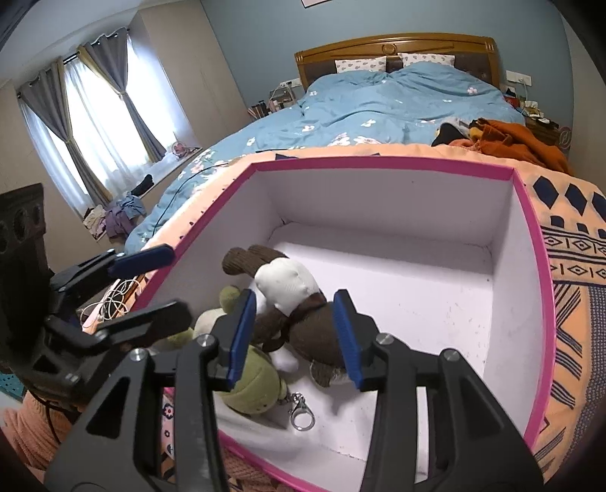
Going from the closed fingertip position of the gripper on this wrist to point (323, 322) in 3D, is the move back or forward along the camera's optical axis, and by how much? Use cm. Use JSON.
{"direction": "forward", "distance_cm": 2.7}

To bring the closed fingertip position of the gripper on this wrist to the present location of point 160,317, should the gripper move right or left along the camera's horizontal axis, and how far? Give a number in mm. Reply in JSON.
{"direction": "left", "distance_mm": 63}

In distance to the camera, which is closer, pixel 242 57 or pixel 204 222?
pixel 204 222

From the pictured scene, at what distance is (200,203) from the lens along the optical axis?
50.4 centimetres

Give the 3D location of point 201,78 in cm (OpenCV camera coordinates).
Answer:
(-99.9, -172.1, 195.0)

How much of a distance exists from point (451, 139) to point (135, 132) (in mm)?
2581

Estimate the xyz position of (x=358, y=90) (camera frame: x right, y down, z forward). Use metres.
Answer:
(0.365, -0.834, 1.092)

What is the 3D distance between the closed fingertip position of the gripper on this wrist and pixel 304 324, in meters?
0.043

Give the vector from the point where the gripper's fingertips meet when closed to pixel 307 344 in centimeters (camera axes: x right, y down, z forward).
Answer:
(0.9, 4.0, 2.4)

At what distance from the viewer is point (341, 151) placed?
43.0 cm

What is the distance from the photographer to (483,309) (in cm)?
15.4

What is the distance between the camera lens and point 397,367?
6.2 centimetres

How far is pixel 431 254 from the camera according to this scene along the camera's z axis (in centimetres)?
21.7

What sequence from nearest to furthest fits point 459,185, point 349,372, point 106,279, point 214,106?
point 349,372, point 106,279, point 459,185, point 214,106

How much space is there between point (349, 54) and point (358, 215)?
1931mm

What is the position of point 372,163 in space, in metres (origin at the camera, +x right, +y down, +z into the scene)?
(0.073, -0.068, 0.200)

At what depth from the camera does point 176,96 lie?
1811mm

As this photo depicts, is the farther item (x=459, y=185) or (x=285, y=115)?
(x=285, y=115)

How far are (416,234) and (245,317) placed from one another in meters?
0.210

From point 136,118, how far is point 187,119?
56.6 centimetres

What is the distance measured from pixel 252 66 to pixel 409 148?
2.487m

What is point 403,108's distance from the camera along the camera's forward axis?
87.9cm

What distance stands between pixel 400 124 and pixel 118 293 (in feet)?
3.010

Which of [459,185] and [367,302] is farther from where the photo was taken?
[367,302]

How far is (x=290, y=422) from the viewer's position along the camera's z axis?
0.153m

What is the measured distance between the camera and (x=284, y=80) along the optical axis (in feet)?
6.589

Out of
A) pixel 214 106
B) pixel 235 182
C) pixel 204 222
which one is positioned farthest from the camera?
pixel 214 106
